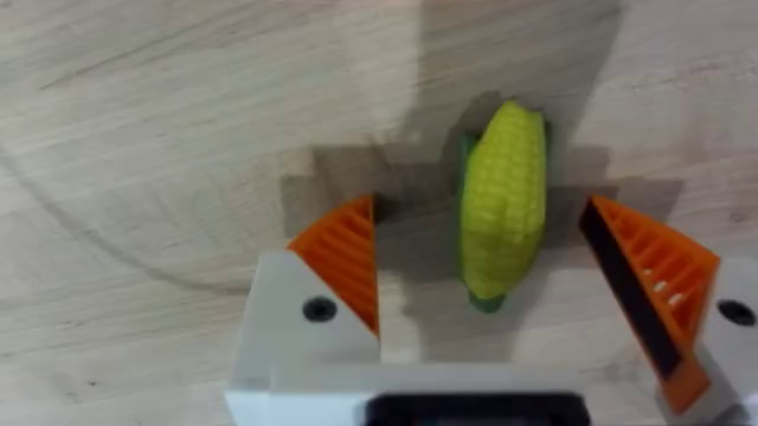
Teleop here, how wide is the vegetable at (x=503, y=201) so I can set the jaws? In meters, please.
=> approximately 0.034m
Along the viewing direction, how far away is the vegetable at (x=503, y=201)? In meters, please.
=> approximately 0.166m
